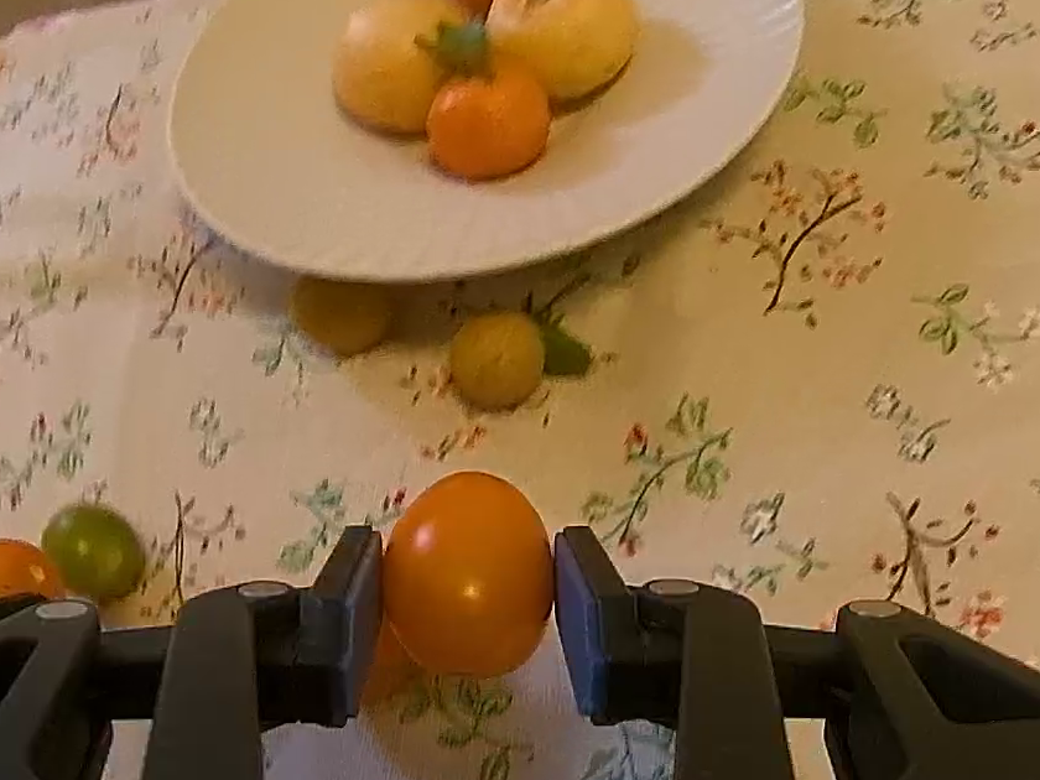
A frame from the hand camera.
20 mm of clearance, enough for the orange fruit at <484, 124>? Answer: No
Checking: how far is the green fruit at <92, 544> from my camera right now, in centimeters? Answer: Approximately 23.7 cm
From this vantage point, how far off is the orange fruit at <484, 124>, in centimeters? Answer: Approximately 26.7 cm
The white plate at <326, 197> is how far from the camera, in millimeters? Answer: Approximately 279 mm
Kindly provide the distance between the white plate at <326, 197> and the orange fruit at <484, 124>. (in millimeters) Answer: Approximately 54 mm
